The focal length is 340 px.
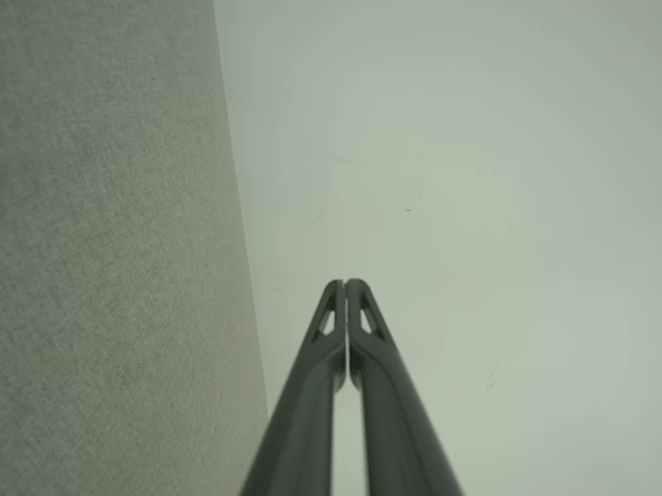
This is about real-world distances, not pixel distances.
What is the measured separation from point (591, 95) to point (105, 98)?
1.842 feet

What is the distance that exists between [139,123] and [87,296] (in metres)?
0.098

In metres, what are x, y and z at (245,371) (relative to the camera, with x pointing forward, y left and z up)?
(0.417, 0.105, -0.150)

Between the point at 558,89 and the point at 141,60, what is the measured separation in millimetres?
507

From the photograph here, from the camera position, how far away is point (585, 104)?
0.449 metres

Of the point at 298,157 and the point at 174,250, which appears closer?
the point at 174,250

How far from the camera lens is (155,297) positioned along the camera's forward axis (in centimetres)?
21.0

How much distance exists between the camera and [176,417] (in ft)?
0.798

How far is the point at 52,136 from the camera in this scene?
131 millimetres

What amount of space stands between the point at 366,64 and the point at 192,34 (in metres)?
0.285

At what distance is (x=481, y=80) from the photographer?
1.522 feet

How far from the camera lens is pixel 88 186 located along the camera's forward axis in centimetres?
15.1

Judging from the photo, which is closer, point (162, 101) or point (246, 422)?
point (162, 101)

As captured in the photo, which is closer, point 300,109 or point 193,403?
point 193,403

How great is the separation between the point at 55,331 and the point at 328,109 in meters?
0.454

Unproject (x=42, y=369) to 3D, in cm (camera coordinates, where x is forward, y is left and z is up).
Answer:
(13.4, 11.5, -4.9)

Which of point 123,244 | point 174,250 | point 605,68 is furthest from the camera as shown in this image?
point 605,68

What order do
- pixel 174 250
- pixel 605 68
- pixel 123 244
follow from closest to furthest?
pixel 123 244
pixel 174 250
pixel 605 68

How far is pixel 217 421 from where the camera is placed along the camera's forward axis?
12.89 inches

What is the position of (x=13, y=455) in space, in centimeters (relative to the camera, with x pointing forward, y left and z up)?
(12.4, 12.0, -7.9)

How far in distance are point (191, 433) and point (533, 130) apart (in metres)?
0.547

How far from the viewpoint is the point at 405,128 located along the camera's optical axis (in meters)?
0.498

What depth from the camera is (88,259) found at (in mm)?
154
